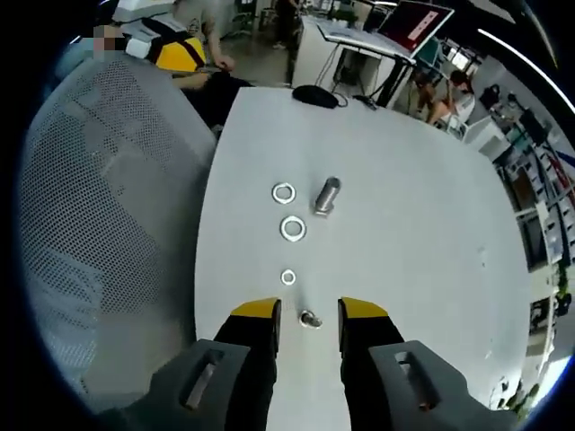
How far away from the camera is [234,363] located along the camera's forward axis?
0.05m

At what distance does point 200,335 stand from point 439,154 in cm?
67.4

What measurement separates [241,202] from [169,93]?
0.21 metres

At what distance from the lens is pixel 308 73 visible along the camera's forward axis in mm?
1468

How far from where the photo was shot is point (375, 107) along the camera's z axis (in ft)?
1.45

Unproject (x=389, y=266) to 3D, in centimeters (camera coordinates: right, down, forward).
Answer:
(13.4, 7.7, 25.8)

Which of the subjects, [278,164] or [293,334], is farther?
[278,164]

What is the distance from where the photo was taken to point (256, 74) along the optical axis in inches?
71.40

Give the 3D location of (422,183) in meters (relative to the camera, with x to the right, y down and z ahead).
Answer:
(0.267, -0.070, 0.352)

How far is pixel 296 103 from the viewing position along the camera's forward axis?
1.289 ft

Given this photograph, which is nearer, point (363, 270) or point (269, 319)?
point (269, 319)

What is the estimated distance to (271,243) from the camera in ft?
0.81

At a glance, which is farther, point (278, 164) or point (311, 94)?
point (311, 94)

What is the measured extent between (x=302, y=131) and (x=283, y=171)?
11.0 cm

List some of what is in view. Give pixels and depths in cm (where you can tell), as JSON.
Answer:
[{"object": "stud", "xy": [326, 195], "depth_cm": 23.4}, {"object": "small bolt", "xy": [311, 319]}, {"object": "small washer", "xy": [288, 277], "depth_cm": 23.1}]

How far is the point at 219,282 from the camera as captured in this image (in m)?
0.21

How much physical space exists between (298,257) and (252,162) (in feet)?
0.55

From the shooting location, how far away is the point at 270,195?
0.28 metres
